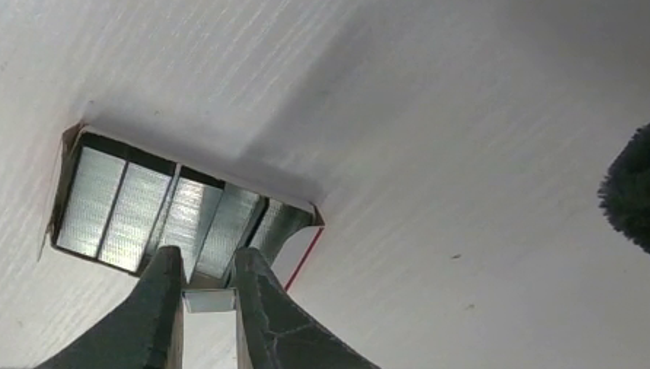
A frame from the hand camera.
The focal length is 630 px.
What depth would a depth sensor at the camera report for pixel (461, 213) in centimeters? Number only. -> 18
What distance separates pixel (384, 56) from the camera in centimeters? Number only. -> 16
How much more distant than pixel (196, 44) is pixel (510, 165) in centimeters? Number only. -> 2
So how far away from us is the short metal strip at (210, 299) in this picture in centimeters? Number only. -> 18
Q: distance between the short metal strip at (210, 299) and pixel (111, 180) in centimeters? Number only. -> 5
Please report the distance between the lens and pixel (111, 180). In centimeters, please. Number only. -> 16
